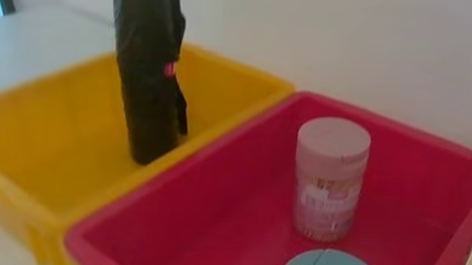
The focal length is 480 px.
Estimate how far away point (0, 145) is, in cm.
37.7
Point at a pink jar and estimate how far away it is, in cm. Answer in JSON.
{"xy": [331, 149], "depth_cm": 30.8}
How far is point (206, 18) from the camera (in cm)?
56.4
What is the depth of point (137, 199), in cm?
28.1
